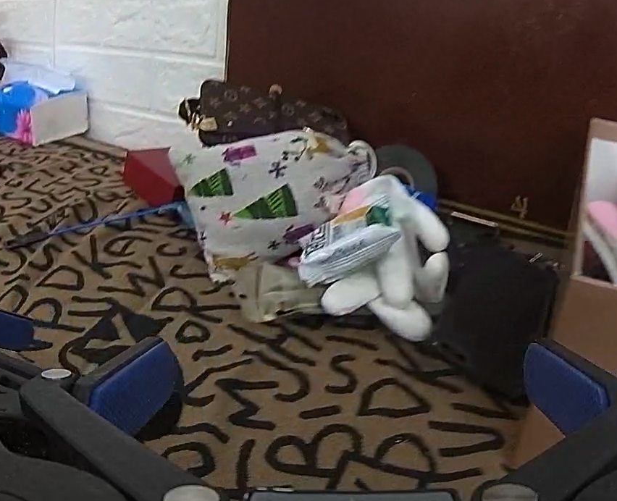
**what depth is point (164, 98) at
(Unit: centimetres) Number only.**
62.5

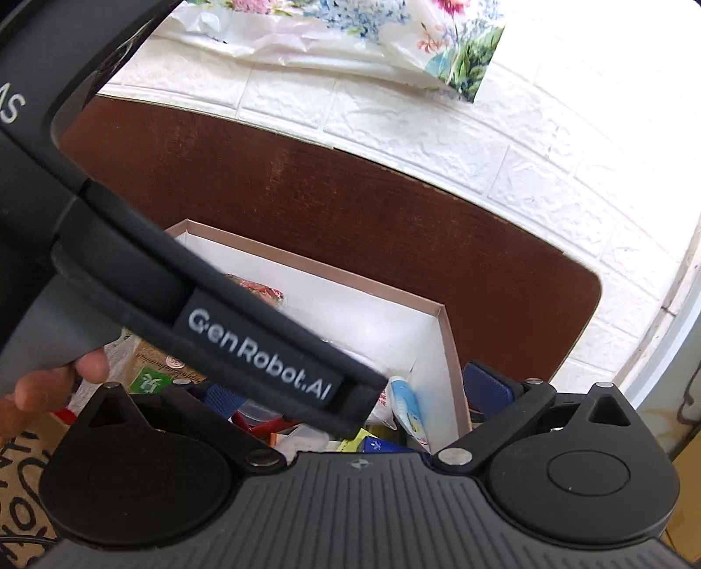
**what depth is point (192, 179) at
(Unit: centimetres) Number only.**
32.6

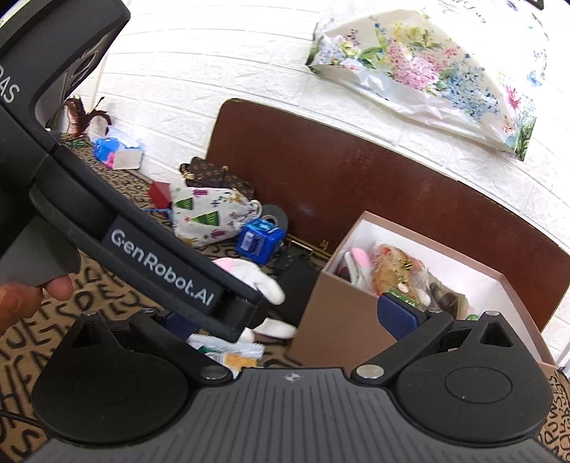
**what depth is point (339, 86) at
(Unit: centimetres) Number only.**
45.9

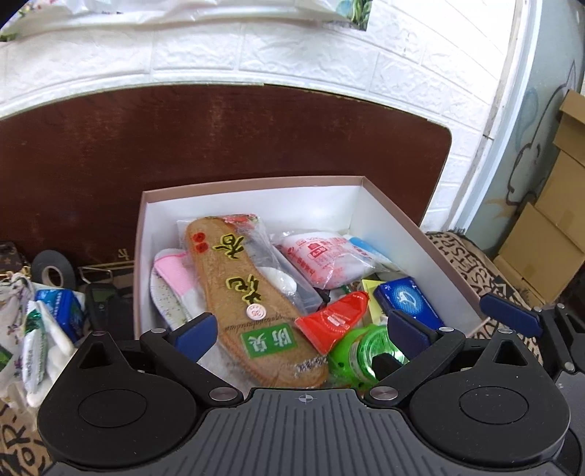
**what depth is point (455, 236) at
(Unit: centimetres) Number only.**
57.5

